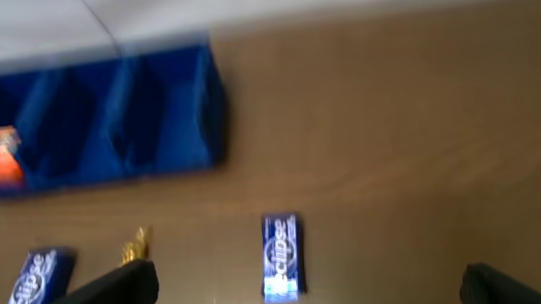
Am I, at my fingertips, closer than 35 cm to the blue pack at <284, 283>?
Yes
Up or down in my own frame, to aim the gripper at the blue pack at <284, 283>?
Down
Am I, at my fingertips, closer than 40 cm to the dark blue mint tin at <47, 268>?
Yes
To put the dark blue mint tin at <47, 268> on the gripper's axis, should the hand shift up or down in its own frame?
Down
